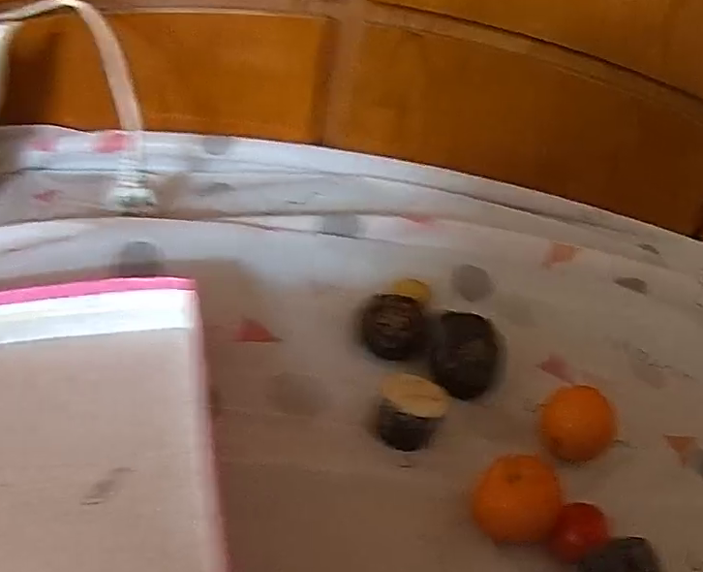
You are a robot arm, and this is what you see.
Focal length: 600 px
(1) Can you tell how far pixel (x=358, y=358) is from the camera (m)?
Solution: 0.332 meters
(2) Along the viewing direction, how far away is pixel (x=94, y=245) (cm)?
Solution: 34.8 centimeters
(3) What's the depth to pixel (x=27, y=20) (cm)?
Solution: 44.4 centimeters
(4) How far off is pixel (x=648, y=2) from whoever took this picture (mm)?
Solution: 437 millimeters
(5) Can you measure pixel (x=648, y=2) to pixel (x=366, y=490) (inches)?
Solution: 18.4 inches
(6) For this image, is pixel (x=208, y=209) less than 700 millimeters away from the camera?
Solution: yes
